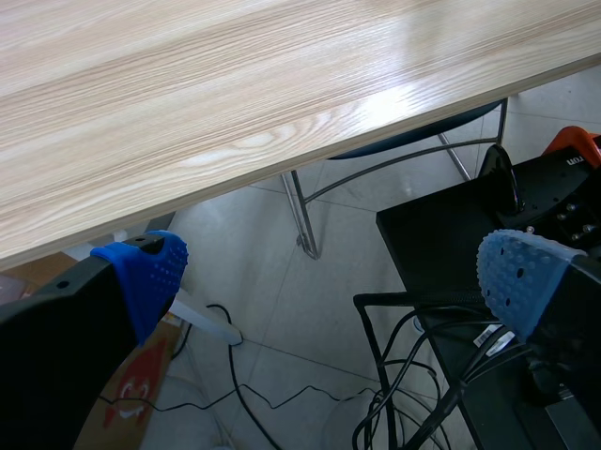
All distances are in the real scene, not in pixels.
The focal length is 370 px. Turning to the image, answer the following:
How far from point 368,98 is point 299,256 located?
760 millimetres

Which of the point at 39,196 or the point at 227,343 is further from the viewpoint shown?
the point at 227,343

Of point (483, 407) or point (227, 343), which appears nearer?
point (483, 407)

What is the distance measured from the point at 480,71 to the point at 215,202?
96.2cm

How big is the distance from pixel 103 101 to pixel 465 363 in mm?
484

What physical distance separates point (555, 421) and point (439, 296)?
0.574 ft

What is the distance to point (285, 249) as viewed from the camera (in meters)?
1.069

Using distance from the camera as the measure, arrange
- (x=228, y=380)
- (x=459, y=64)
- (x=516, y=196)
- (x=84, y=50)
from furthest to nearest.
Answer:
(x=228, y=380)
(x=516, y=196)
(x=84, y=50)
(x=459, y=64)

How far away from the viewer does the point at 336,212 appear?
109.7 cm

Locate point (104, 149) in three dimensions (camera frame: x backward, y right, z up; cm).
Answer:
(-33.8, -18.3, 7.7)

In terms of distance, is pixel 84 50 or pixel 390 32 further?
pixel 84 50

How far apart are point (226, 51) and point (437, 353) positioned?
0.415m

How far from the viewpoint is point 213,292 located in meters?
1.049

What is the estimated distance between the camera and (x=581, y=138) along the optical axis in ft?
1.637

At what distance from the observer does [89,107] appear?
36.6 cm

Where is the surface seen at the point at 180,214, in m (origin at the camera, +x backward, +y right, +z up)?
(-1.175, -0.389, 0.058)

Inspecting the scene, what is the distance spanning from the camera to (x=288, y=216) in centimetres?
111.4

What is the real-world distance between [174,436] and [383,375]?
0.601 m

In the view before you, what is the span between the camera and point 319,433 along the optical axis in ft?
2.829

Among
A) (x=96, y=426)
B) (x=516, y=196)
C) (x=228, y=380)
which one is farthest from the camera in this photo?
(x=228, y=380)

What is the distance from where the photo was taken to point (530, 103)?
1142 millimetres

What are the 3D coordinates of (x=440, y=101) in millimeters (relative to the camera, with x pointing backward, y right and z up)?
(-308, 116, 110)

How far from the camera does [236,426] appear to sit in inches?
35.19
